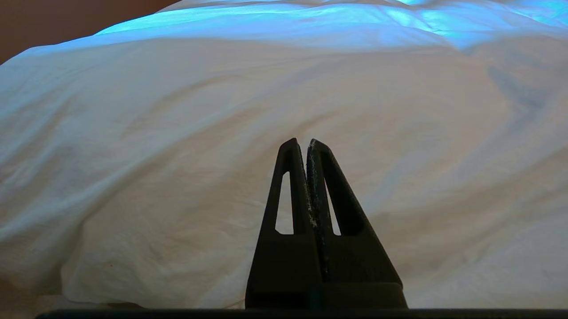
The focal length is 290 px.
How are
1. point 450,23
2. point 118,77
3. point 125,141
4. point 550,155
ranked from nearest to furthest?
point 550,155, point 125,141, point 118,77, point 450,23

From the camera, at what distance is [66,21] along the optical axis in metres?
1.339

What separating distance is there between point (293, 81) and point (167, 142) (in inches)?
7.22

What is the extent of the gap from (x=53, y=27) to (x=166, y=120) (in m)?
1.397

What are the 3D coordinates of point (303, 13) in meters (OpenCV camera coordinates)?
(0.051, -0.399, 0.785)

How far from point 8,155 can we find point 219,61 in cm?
32.9

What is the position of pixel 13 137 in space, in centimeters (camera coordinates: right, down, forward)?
(-39.0, -2.9, 40.5)

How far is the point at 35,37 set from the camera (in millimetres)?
1219

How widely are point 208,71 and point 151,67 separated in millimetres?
92

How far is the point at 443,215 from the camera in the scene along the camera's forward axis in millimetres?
297

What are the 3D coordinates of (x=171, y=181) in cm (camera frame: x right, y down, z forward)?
(-13.8, 2.9, 34.7)

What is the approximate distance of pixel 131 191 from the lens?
1.160 ft

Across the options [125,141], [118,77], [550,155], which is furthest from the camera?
[118,77]

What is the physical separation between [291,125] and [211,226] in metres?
0.160

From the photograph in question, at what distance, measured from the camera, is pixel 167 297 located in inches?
14.89

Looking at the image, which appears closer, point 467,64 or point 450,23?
point 467,64

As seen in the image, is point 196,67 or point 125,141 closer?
point 125,141

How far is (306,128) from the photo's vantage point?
13.49 inches

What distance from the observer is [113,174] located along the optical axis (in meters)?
0.359

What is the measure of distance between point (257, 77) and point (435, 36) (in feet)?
1.549

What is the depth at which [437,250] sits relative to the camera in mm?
301

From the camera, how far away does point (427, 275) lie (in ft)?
0.997

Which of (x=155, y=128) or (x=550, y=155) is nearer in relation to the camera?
(x=550, y=155)
